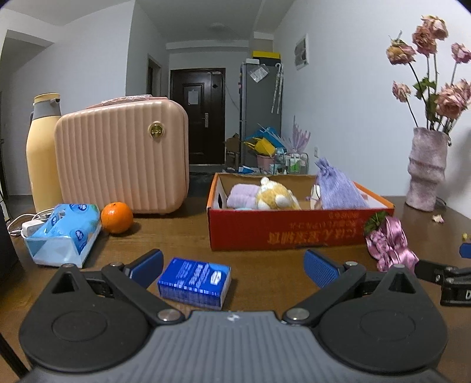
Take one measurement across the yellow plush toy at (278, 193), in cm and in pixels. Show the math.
Actual span ≈ 4.1 cm
Edges: (278, 182), (278, 209)
Apparent span = 209 − 182 = 27 px
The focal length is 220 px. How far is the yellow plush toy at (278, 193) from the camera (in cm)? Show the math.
Depth = focal length × actual span ÷ apparent span = 220 × 4.1 ÷ 27 = 33.4 cm
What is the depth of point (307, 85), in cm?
186.4
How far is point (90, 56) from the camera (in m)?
1.91
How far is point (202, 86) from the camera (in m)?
4.19
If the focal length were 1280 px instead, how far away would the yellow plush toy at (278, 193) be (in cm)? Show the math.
Depth = focal length × actual span ÷ apparent span = 1280 × 4.1 ÷ 27 = 194.4 cm
